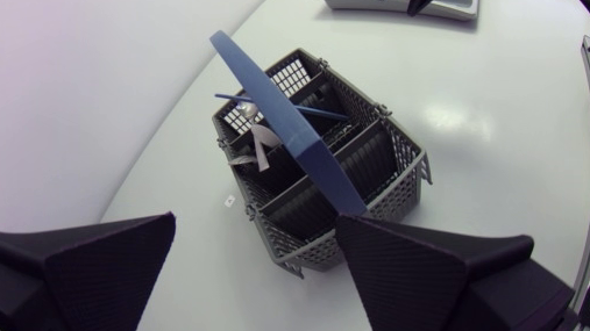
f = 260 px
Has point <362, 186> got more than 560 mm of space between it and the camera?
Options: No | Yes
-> No
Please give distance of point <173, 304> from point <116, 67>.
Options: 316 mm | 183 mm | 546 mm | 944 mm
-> 546 mm
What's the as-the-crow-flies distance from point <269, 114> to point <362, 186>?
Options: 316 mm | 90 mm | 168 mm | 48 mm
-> 168 mm
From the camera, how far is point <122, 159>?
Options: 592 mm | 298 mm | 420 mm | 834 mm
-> 592 mm
